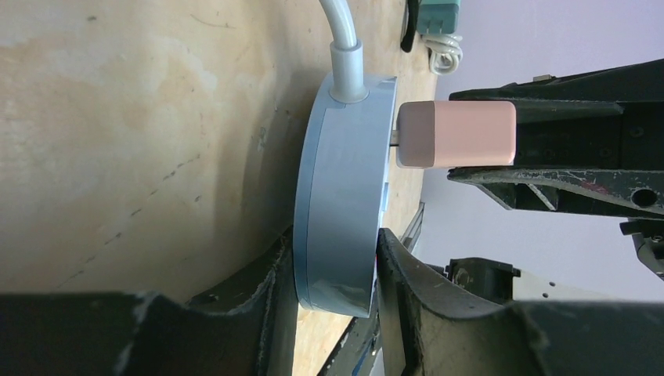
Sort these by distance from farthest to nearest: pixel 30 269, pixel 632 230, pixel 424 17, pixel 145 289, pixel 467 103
1. pixel 424 17
2. pixel 632 230
3. pixel 467 103
4. pixel 145 289
5. pixel 30 269

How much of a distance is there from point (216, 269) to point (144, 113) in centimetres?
5.5

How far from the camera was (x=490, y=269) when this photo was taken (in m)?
0.432

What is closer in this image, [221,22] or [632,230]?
[221,22]

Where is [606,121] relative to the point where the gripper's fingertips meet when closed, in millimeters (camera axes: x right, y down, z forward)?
(138, -54, 22)

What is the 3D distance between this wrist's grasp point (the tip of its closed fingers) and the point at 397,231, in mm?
334

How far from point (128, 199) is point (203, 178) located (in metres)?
0.024

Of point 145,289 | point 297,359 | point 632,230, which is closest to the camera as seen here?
point 145,289

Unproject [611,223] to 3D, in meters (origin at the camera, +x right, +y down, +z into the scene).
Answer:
(0.539, 0.070, 0.659)

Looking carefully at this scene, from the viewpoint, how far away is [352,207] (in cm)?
11.0

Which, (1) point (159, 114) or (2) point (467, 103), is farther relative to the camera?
(2) point (467, 103)

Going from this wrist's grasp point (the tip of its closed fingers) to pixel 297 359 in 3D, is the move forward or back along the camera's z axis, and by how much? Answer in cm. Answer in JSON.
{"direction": "forward", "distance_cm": 4.3}

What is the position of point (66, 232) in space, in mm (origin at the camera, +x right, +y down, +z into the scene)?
(-53, 9, 66)

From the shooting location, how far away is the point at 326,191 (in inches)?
4.32

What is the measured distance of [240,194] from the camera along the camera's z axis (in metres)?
0.117

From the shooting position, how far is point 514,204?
0.197m

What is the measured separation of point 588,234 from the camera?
0.675 meters

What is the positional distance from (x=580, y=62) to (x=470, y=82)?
0.193m

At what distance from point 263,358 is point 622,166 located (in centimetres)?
19.1

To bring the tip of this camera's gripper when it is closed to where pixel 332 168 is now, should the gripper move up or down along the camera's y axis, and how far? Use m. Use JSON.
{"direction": "up", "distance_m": 0.026}

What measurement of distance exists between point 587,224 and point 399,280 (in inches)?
30.09

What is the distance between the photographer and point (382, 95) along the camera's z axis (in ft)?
0.387

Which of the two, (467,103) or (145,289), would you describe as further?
(467,103)

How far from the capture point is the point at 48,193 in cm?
6.2

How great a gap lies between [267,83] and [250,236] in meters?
0.057

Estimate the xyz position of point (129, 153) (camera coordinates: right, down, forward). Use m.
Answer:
(-0.047, -0.008, 0.075)

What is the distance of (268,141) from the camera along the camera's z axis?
0.420ft
